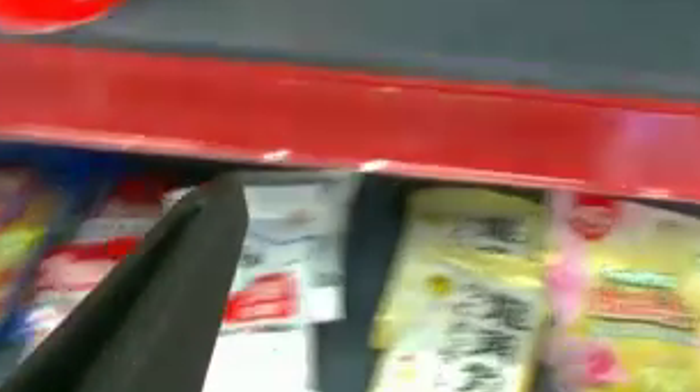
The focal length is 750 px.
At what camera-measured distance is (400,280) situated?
2.351 ft

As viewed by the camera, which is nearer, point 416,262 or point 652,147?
point 652,147

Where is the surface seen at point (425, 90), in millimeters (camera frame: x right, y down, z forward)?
(30, -41, 297)

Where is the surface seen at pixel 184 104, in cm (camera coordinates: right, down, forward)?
(-6.6, -3.7, 32.8)

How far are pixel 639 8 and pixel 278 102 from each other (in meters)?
0.16

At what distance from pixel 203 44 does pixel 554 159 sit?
0.488ft

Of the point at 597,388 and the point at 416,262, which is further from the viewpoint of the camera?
the point at 416,262

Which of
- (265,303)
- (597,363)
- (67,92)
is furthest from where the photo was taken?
(265,303)

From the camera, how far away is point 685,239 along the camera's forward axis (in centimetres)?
50.9

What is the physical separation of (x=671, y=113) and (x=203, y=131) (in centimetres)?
19.1

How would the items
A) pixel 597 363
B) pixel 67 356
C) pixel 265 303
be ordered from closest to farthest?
pixel 67 356 < pixel 597 363 < pixel 265 303

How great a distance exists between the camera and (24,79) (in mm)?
345

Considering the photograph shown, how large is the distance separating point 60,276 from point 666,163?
606 mm

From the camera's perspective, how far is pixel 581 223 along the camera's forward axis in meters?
0.54

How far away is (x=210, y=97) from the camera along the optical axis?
1.063 feet

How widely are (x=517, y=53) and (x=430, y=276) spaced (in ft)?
1.41

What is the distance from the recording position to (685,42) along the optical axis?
11.47 inches

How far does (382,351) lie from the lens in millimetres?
688

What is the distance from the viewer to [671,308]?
1.720ft

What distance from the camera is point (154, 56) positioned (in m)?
0.33

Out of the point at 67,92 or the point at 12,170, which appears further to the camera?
the point at 12,170

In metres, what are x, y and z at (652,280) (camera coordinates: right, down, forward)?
(0.220, 0.062, 0.524)

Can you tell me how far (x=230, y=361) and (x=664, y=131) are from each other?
0.49 m
